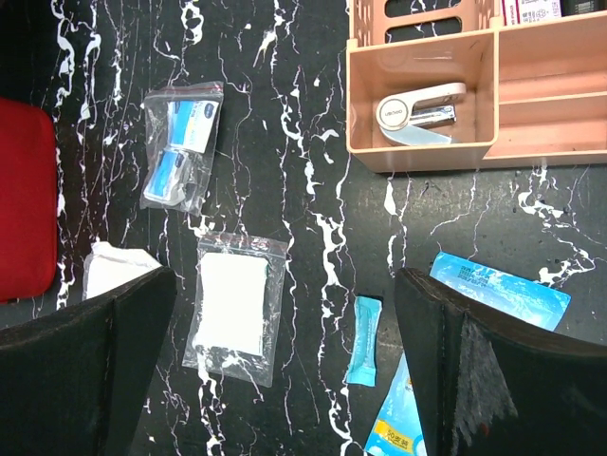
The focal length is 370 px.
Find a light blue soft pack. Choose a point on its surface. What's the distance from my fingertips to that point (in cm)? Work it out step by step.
Where the fingertips would meet: at (283, 273), depth ≈ 14.9 cm
Light blue soft pack: at (367, 308), depth ≈ 30.7 cm
Forward = object depth − fingertip depth = 30.7 − 14.9 = 15.8 cm
Right of the fingertips ≈ 6.0 cm
Down from the fingertips ≈ 4.6 cm
Straight-line distance = √(forward² + right² + down²) = √(15.8² + 6.0² + 4.6²) = 17.5 cm
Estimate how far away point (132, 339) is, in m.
0.109
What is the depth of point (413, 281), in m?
0.126
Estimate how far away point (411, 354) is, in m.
0.128
